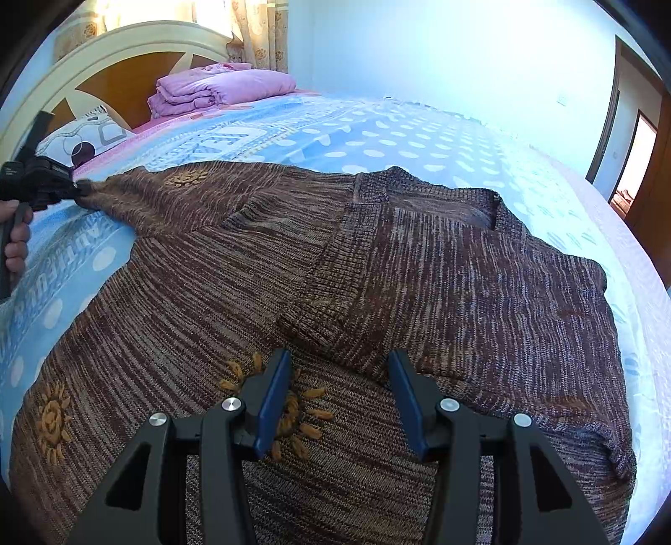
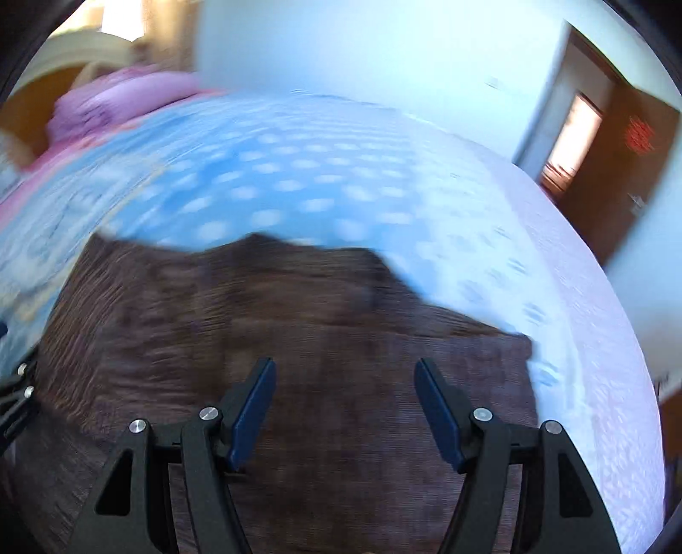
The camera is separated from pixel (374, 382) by 14.5 centimeters.
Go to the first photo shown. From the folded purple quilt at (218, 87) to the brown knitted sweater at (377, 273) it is 96.0 centimeters.
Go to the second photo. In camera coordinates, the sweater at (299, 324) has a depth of 16.3 centimeters.
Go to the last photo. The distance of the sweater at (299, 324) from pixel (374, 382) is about 5.9 centimeters.
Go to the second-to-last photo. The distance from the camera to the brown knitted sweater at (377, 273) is 15.4 centimeters.
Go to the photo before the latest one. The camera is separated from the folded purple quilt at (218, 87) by 62.8 centimeters.
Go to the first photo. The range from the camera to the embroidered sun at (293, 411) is 10.0 centimeters.
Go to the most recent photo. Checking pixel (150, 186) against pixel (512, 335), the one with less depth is pixel (512, 335).
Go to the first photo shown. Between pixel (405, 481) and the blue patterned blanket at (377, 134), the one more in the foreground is pixel (405, 481).
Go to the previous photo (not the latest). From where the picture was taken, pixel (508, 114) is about 128.8 centimeters away.
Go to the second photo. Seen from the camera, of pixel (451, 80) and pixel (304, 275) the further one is pixel (451, 80).
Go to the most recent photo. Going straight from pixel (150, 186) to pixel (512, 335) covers 42.6 centimeters.
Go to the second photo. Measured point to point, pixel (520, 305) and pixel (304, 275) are 22.2 centimeters apart.
